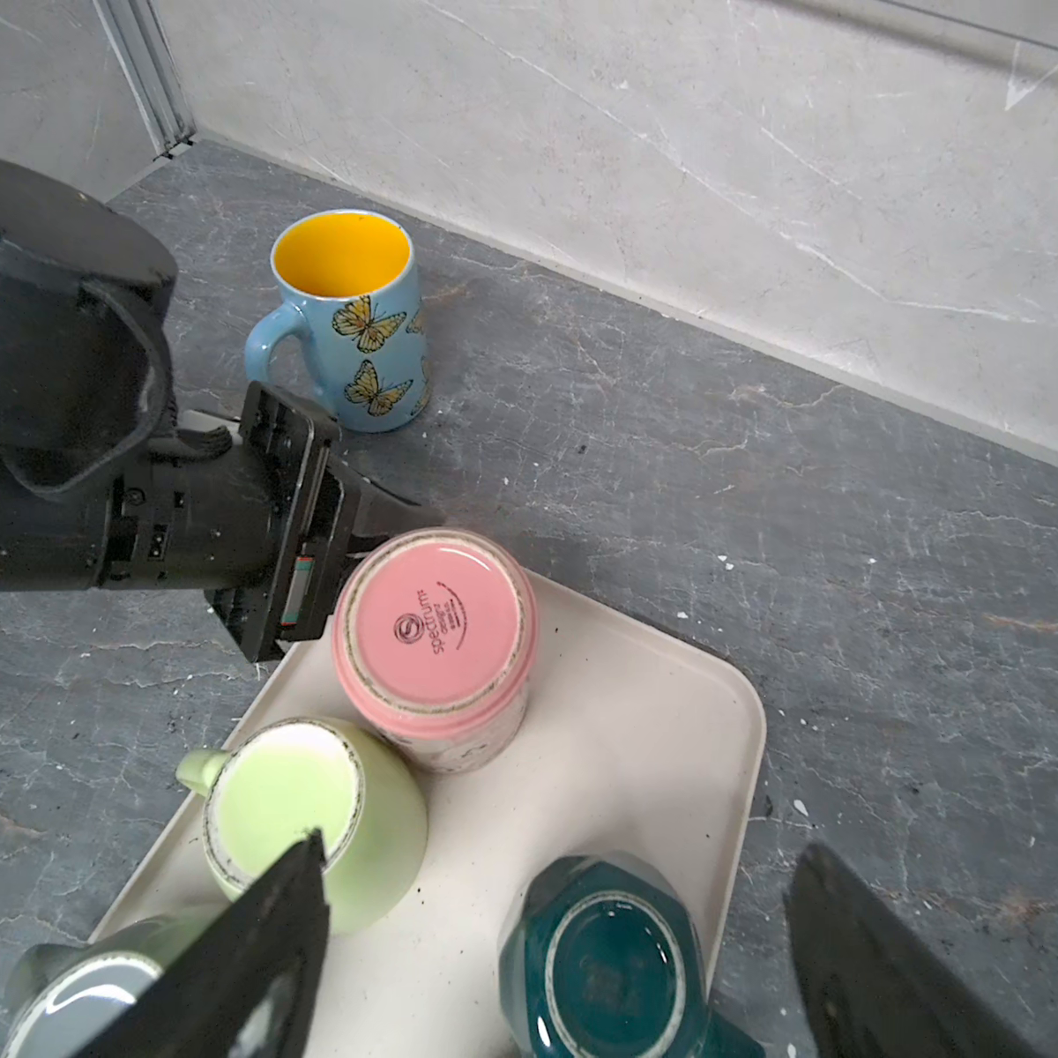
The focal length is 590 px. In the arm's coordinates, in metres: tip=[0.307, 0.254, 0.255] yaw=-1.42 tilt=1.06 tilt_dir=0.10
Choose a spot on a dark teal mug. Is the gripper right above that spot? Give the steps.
Dark teal mug: pixel (601, 967)
Spot straight below the gripper: (533, 917)
Offset right in the picture ≈ 0.022 m
Offset up in the picture ≈ -0.013 m
Picture right, in the arm's axes = (cos(yaw), sin(yaw)) = (cos(-1.42), sin(-1.42)) = (0.150, -0.989)
Picture up, in the arm's axes = (-sin(yaw), cos(yaw)) = (0.989, 0.150)
Move = offset right * picture right + offset up * picture up = 0.022 * (0.150, -0.989) + (-0.013) * (0.989, 0.150) = (-0.010, -0.024) m
Target = tip + move = (0.307, 0.254) + (-0.010, -0.024) = (0.297, 0.230) m
Distance to move = sqrt((-0.010)^2 + (-0.024)^2) = 0.026 m
Lined up (within 0.02 m)? 0.026 >= 0.02, so no
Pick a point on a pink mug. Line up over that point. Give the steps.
Pink mug: pixel (436, 619)
Spot straight below the gripper: (533, 917)
Offset right in the picture ≈ -0.046 m
Offset up in the picture ≈ 0.098 m
Picture right, in the arm's axes = (cos(yaw), sin(yaw)) = (cos(-1.42), sin(-1.42)) = (0.150, -0.989)
Picture up, in the arm's axes = (-sin(yaw), cos(yaw)) = (0.989, 0.150)
Move = offset right * picture right + offset up * picture up = -0.046 * (0.150, -0.989) + 0.098 * (0.989, 0.150) = (0.090, 0.060) m
Target = tip + move = (0.307, 0.254) + (0.090, 0.060) = (0.397, 0.314) m
Distance to move = sqrt(0.090^2 + 0.060^2) = 0.108 m
Lined up before the move (within 0.02 m)? 0.108 >= 0.02, so no
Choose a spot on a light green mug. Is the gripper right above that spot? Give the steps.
Light green mug: pixel (308, 777)
Spot straight below the gripper: (533, 917)
Offset right in the picture ≈ -0.087 m
Offset up in the picture ≈ 0.042 m
Picture right, in the arm's axes = (cos(yaw), sin(yaw)) = (cos(-1.42), sin(-1.42)) = (0.150, -0.989)
Picture up, in the arm's axes = (-sin(yaw), cos(yaw)) = (0.989, 0.150)
Move = offset right * picture right + offset up * picture up = -0.087 * (0.150, -0.989) + 0.042 * (0.989, 0.150) = (0.028, 0.092) m
Target = tip + move = (0.307, 0.254) + (0.028, 0.092) = (0.335, 0.346) m
Distance to move = sqrt(0.028^2 + 0.092^2) = 0.096 m
Lined up (within 0.02 m)? 0.096 >= 0.02, so no
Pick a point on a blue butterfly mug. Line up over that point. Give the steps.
Blue butterfly mug: pixel (343, 258)
Spot straight below the gripper: (533, 917)
Offset right in the picture ≈ -0.143 m
Offset up in the picture ≈ 0.351 m
Picture right, in the arm's axes = (cos(yaw), sin(yaw)) = (cos(-1.42), sin(-1.42)) = (0.150, -0.989)
Picture up, in the arm's axes = (-sin(yaw), cos(yaw)) = (0.989, 0.150)
Move = offset right * picture right + offset up * picture up = -0.143 * (0.150, -0.989) + 0.351 * (0.989, 0.150) = (0.326, 0.194) m
Target = tip + move = (0.307, 0.254) + (0.326, 0.194) = (0.633, 0.448) m
Distance to move = sqrt(0.326^2 + 0.194^2) = 0.379 m
Lined up before the move (within 0.02 m)? 0.379 >= 0.02, so no
